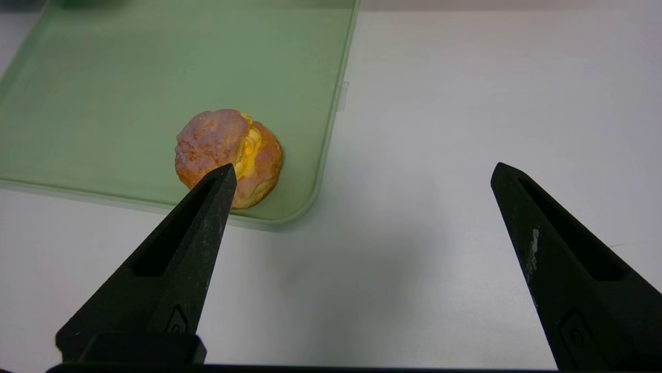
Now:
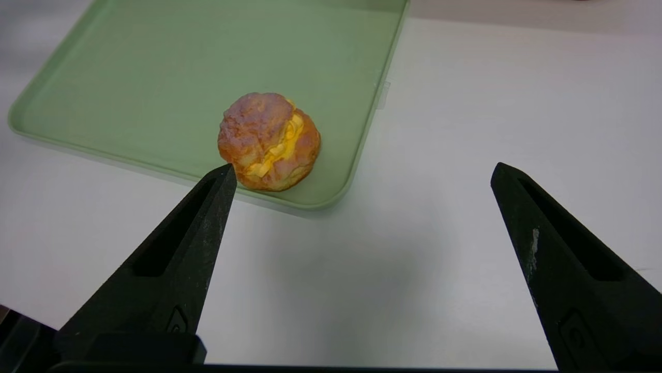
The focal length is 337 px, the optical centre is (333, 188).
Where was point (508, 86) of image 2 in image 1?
[466, 74]
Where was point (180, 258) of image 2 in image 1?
on the gripper
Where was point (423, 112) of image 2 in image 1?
[384, 110]
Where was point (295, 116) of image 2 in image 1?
[251, 131]
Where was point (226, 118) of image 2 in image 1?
[180, 142]
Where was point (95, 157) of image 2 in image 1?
[55, 194]
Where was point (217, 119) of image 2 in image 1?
[176, 140]
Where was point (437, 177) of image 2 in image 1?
[404, 175]
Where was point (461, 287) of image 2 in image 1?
[437, 285]
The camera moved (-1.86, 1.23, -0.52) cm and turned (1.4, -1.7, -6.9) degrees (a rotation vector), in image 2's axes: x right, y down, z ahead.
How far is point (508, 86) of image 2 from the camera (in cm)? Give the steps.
Match in image 1: (466, 74)
Lens distortion: small
With the camera's turn undone = (466, 74) rotated by (-1.4, 1.7, 6.9) degrees = (489, 99)
Parallax in x = 489 - 508 = -19 px
Pixels from centre = 489 - 333 = 156 px
Depth = (focal length · move right - pixels from centre · move ahead) / parallax = (337 · (-1.86) - 156 · (-0.52)) / (-19) = (-626.82 - (-81.12)) / (-19) = -545.7 / (-19) = 28.7 cm
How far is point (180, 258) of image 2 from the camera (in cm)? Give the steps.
Match in image 1: it moves with the camera, so can't triangulate
Estimated depth ≈ 7.7 cm
